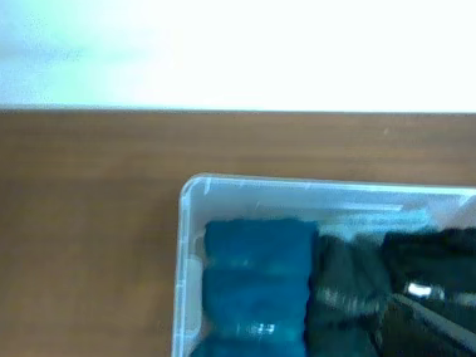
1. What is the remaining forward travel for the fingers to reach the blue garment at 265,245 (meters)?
Looks like 0.313 m.
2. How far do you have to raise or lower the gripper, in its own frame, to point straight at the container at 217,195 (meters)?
The gripper's vertical error to the container at 217,195, expressed in its own frame, is 0.182 m down.
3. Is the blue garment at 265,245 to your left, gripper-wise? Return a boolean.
false
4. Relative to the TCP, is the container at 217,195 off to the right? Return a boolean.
true
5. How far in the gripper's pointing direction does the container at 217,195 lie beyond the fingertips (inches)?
15.4 in along the approach axis.
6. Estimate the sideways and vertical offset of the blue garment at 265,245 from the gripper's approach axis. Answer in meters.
Move the gripper 0.091 m to the right and 0.205 m down.
